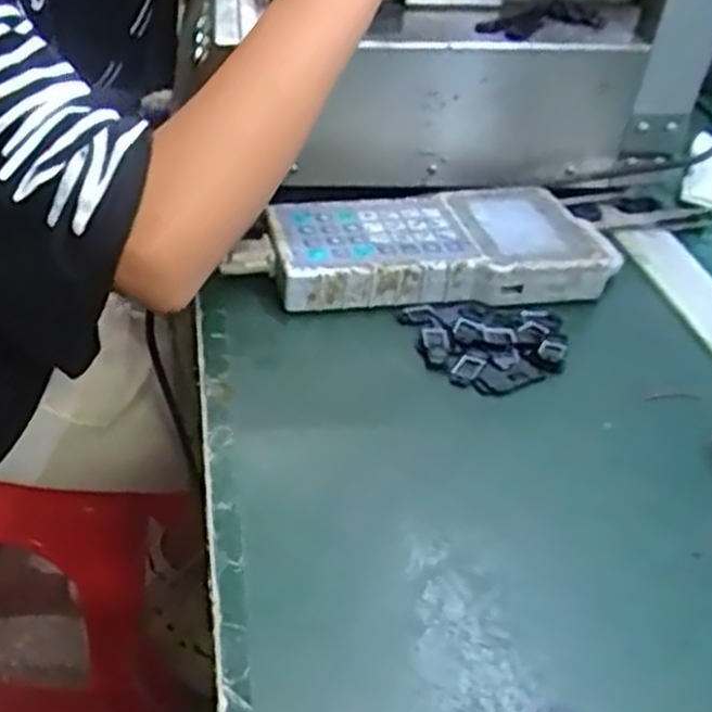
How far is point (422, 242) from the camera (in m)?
0.55
